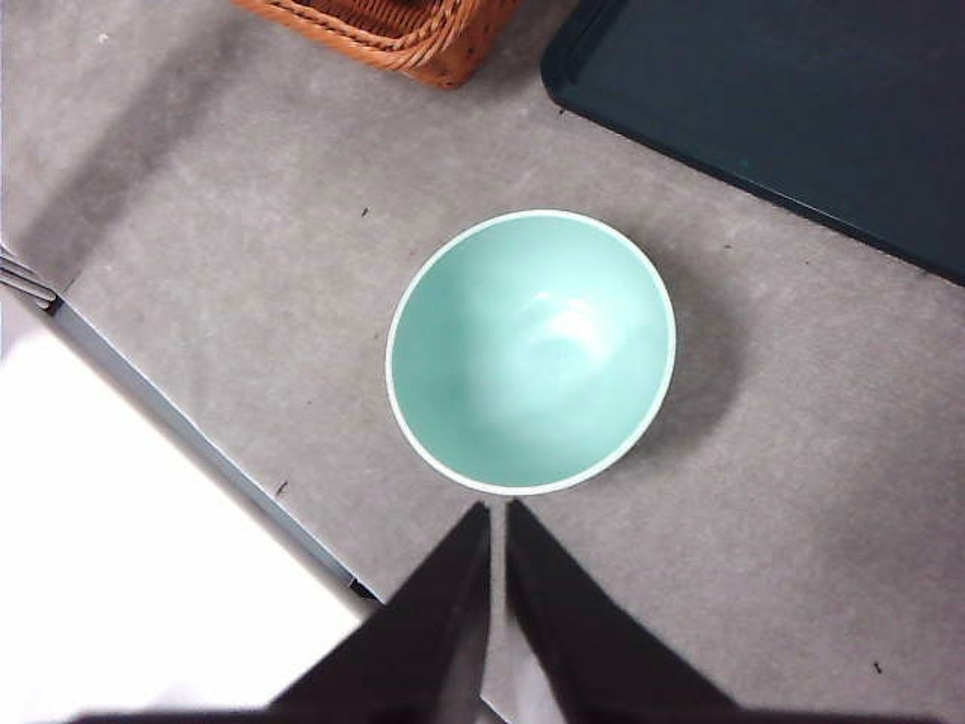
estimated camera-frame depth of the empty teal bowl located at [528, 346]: 13 inches
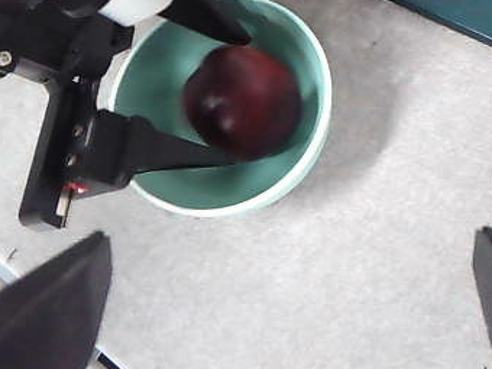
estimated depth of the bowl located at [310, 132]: 14 inches
